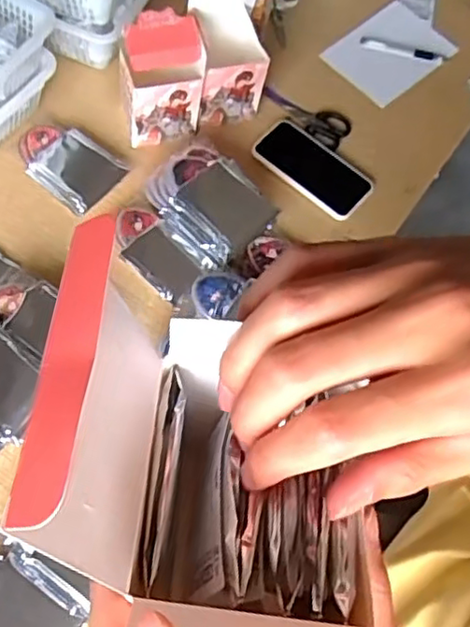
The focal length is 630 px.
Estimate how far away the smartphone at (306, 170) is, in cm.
91.4
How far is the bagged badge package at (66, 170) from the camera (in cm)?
87.4
